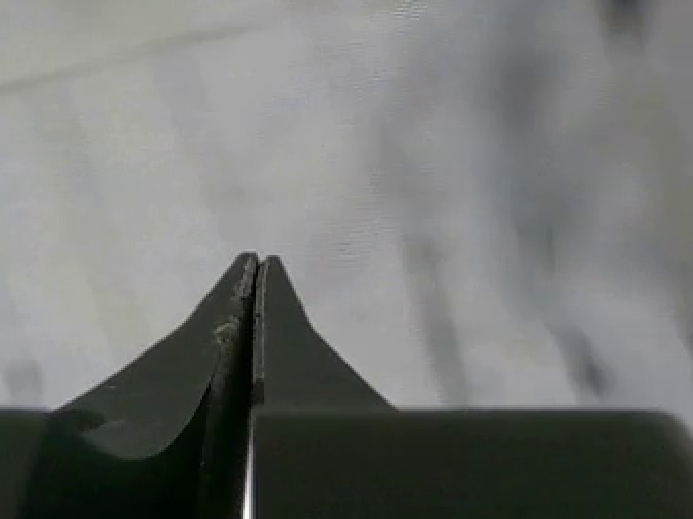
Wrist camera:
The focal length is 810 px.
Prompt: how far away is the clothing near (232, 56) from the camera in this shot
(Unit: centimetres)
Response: 22.6 cm

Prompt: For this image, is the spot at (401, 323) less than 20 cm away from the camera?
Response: Nope

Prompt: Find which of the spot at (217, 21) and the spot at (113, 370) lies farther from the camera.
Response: The spot at (113, 370)

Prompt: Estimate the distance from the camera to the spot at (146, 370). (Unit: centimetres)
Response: 9.3 cm

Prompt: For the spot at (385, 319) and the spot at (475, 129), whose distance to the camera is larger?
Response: The spot at (385, 319)

